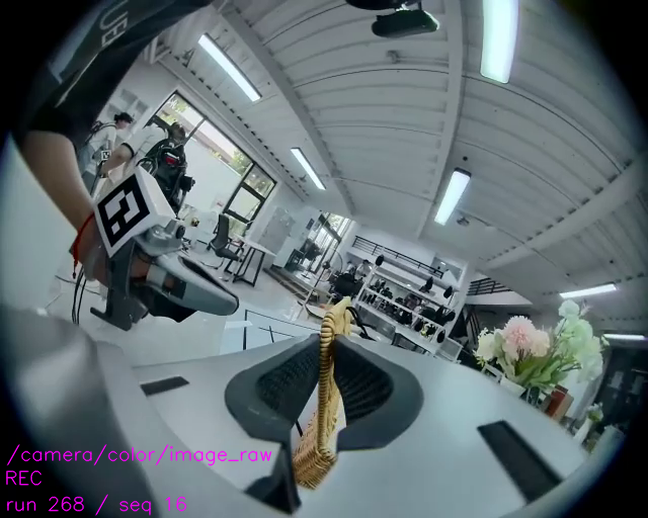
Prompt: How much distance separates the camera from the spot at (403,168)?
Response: 203 cm, roughly.

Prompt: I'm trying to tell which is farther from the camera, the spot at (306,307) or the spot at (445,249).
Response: I'd go with the spot at (445,249).

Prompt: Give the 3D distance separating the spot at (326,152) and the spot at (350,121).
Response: I'd say 89 cm.

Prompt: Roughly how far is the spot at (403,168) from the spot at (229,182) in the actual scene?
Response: Estimated: 388 cm.

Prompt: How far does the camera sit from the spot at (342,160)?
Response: The camera is 257 cm from the spot at (342,160).

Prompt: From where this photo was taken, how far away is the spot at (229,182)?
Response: 323 cm or so.

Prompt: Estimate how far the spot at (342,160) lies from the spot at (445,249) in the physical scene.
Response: Roughly 312 cm.

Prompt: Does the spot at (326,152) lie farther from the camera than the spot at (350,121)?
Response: Yes.

